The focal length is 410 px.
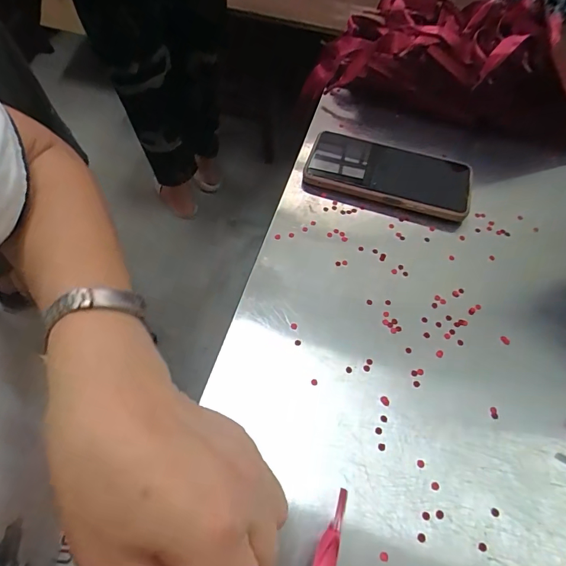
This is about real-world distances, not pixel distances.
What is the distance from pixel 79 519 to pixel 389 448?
0.200 m

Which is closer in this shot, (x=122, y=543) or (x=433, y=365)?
(x=122, y=543)

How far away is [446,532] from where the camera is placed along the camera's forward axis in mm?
256

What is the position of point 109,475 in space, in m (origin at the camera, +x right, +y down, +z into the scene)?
(-0.066, 0.073, 0.155)

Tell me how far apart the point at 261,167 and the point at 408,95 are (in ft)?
3.743

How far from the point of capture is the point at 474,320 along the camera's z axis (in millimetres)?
341

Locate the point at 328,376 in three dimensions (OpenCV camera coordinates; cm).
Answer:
(3.4, 7.0, 30.7)

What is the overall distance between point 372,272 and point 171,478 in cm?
25.1

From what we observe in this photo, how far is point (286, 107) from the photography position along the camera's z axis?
4.308 feet

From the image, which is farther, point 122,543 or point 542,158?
point 542,158

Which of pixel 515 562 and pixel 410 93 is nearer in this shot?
pixel 515 562

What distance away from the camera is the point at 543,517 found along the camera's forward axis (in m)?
0.264

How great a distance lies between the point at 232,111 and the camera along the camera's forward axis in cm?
134.1

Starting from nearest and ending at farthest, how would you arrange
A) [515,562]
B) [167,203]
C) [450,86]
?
1. [515,562]
2. [450,86]
3. [167,203]

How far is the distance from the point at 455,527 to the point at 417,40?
463 millimetres

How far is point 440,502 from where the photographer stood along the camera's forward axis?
265 mm

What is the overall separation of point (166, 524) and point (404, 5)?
544mm

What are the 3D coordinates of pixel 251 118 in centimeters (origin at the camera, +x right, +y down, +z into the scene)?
(-10.3, -54.5, 134.9)

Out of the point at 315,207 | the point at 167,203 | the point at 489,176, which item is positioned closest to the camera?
the point at 315,207

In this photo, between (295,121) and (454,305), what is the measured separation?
1.136 metres

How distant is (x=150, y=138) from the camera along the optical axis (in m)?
1.104

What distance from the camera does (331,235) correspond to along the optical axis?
1.247 feet

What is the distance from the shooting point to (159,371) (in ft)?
0.665
